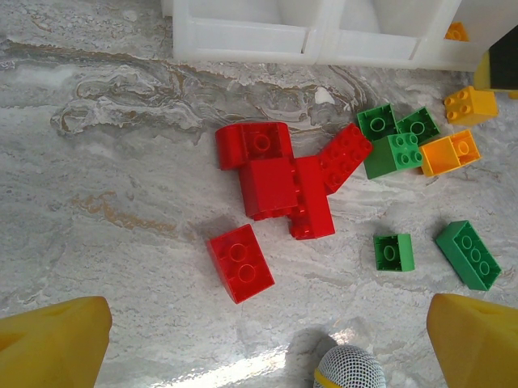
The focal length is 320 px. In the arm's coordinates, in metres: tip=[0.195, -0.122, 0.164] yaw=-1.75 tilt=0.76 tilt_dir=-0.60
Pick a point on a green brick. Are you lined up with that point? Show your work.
Green brick: at (459, 242)
Where the gripper would land if it went straight down: (193, 288)
Offset right in the image ≈ 0.248 m
Offset up in the image ≈ 0.038 m
Image right, in the arm's axes = (cos(yaw), sin(yaw)) = (cos(-1.75), sin(-1.75)) = (-0.178, -0.984)
Image up, in the arm's axes = (-sin(yaw), cos(yaw)) = (0.984, -0.178)
Move = offset right × image right + offset up × image up = 0.248 × (-0.178, -0.984) + 0.038 × (0.984, -0.178) = (-0.007, -0.251) m
Goal = tip + move = (0.195, -0.122) + (-0.007, -0.251) = (0.188, -0.373) m
Distance to move = √((-0.007)² + (-0.251)²) = 0.251 m
Lined up (within 0.02 m)? 0.251 ≥ 0.02, so no
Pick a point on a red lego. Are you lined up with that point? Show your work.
Red lego: at (238, 259)
Where the gripper would land if it went straight down: (193, 288)
Offset right in the image ≈ 0.028 m
Offset up in the image ≈ 0.020 m
Image right, in the arm's axes = (cos(yaw), sin(yaw)) = (cos(-1.75), sin(-1.75)) = (-0.178, -0.984)
Image up, in the arm's axes = (-sin(yaw), cos(yaw)) = (0.984, -0.178)
Move = offset right × image right + offset up × image up = 0.028 × (-0.178, -0.984) + 0.020 × (0.984, -0.178) = (0.015, -0.031) m
Goal = tip + move = (0.195, -0.122) + (0.015, -0.031) = (0.210, -0.153) m
Distance to move = √(0.015² + (-0.031)²) = 0.034 m
Lined up (within 0.02 m)? 0.034 ≥ 0.02, so no
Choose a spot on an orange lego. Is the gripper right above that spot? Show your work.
Orange lego: at (470, 107)
Where the gripper would land if it went straight down: (193, 288)
Offset right in the image ≈ 0.277 m
Offset up in the image ≈ 0.180 m
Image right, in the arm's axes = (cos(yaw), sin(yaw)) = (cos(-1.75), sin(-1.75)) = (-0.178, -0.984)
Image up, in the arm's axes = (-sin(yaw), cos(yaw)) = (0.984, -0.178)
Move = offset right × image right + offset up × image up = 0.277 × (-0.178, -0.984) + 0.180 × (0.984, -0.178) = (0.128, -0.305) m
Goal = tip + move = (0.195, -0.122) + (0.128, -0.305) = (0.323, -0.427) m
Distance to move = √(0.128² + (-0.305)²) = 0.331 m
Lined up (within 0.02 m)? 0.331 ≥ 0.02, so no
